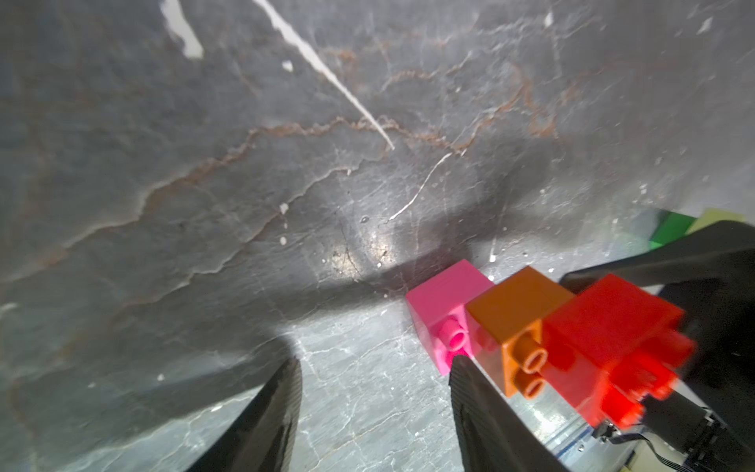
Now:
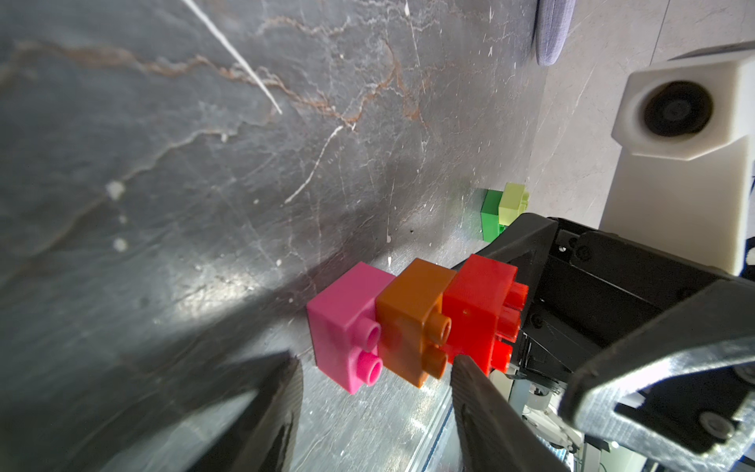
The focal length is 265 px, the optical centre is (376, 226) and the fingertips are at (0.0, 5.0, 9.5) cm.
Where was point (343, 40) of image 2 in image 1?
[461, 75]
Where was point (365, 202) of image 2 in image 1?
[467, 222]
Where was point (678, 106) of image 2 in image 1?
out of view
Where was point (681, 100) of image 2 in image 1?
out of view
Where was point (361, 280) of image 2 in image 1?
[448, 290]
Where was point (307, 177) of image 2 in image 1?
[410, 199]
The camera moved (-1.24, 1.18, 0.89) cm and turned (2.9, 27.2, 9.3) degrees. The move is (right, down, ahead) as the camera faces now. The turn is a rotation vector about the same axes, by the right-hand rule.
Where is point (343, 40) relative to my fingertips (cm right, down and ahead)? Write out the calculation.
In image 1: (461, 75)
Lens distortion: small
With the camera's turn undone = (461, 75) rotated by (-2.9, -27.2, -9.3) degrees = (309, 93)
Shift in y = 93 - 40 = 53 px
Pixels from centre = 93 - 226 = -133 px
Depth = (focal length * move down - pixels from centre * move ahead) / shift = (265 * 1.18 - (-133) * 0.89) / 53 = (312.7 - (-118.37)) / 53 = 431.07 / 53 = 8.1 cm
Right of the camera: about -1.0 cm
Down from the camera: about -5.3 cm
Offset = (right, down, depth) - fingertips = (-1.0, -5.3, 8.1) - (0.0, 5.0, 9.5) = (-1.0, -10.3, -1.4) cm
If I closed now, would that point be between the fingertips? no
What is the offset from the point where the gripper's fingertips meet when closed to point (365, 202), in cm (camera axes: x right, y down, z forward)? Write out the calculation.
In image 1: (467, 222)
Lens distortion: small
With the camera's turn undone = (467, 222) rotated by (-2.9, -27.2, -9.3) degrees = (337, 232)
Shift in y = 232 - 202 = 30 px
Pixels from centre = 232 - 226 = 6 px
Depth = (focal length * move down - pixels from centre * move ahead) / shift = (265 * 1.18 - 6 * 0.89) / 30 = (312.7 - 5.34) / 30 = 307.36 / 30 = 10.2 cm
Right of the camera = (x - centre x) * depth / focal length = (365 - 376) * 10.2 / 265 = -0.4 cm
Down from the camera = (y - centre y) * depth / focal length = (202 - 226) * 10.2 / 265 = -0.9 cm
Offset = (right, down, depth) - fingertips = (-0.4, -0.9, 10.2) - (0.0, 5.0, 9.5) = (-0.4, -5.9, 0.7) cm
If I closed now, would that point be between the fingertips? no
